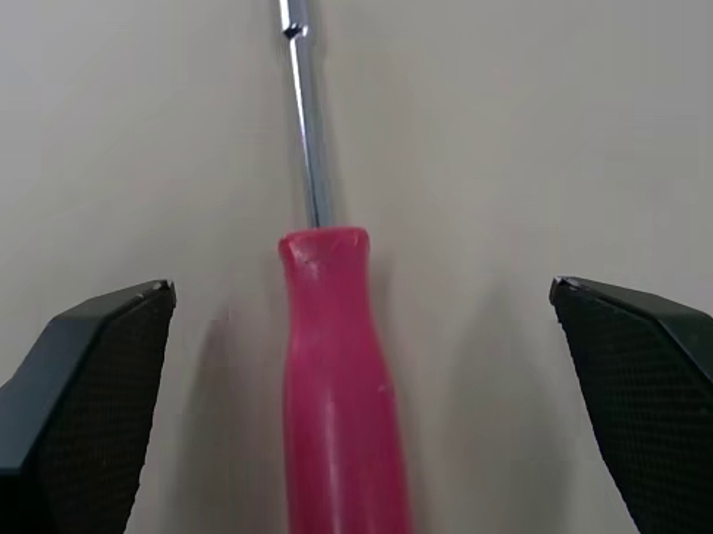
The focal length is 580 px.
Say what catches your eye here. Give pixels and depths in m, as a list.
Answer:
- pink-handled driver (332, 366): 0.107 m

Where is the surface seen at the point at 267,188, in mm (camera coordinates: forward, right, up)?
(131, -21, 18)

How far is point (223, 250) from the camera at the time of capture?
0.127 m

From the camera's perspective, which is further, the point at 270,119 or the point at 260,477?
the point at 270,119

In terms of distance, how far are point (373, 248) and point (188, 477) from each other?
0.199ft

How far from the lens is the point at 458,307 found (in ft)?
0.414

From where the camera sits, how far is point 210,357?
0.119 meters

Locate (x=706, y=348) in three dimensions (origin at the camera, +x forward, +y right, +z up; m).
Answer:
(0.070, 0.041, -0.010)

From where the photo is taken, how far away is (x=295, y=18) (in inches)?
5.38

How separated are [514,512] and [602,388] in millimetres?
36

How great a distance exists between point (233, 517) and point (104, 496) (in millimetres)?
44

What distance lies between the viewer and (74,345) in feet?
0.218

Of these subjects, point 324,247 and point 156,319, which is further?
point 324,247

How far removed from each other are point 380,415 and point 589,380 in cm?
3.6

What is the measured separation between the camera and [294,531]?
10.1 centimetres

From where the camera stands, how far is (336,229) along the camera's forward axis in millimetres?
116

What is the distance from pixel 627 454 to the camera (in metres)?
0.083

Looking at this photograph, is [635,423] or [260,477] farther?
[260,477]
